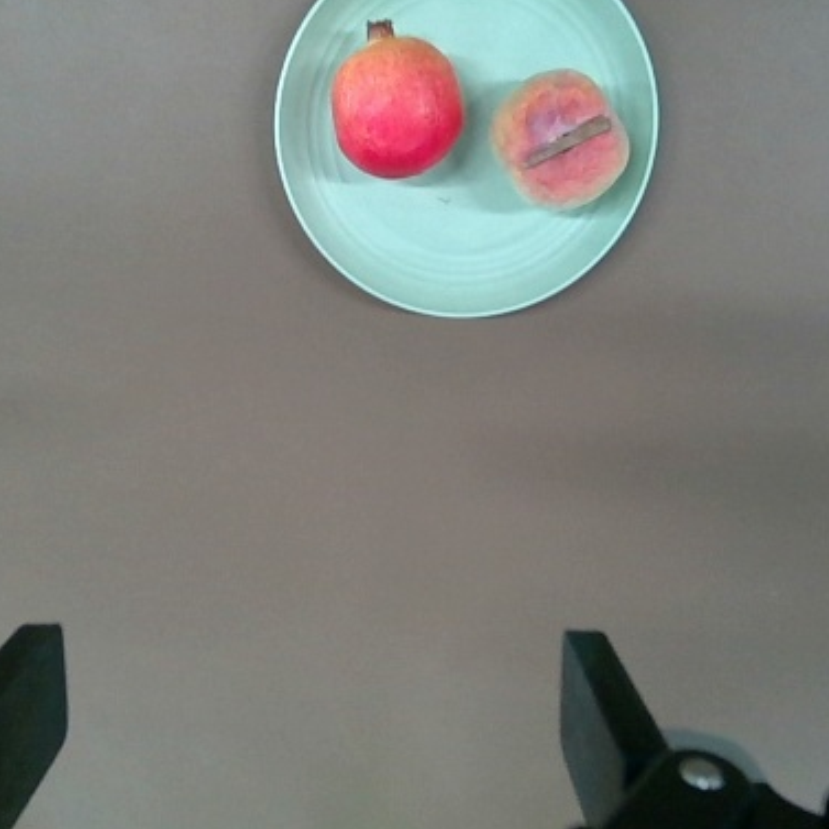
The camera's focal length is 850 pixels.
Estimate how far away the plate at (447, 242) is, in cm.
50.6
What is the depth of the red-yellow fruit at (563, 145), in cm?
47.5
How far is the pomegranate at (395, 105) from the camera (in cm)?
45.9
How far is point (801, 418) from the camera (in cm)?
55.7
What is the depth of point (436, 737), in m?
0.635
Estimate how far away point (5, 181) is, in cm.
55.3
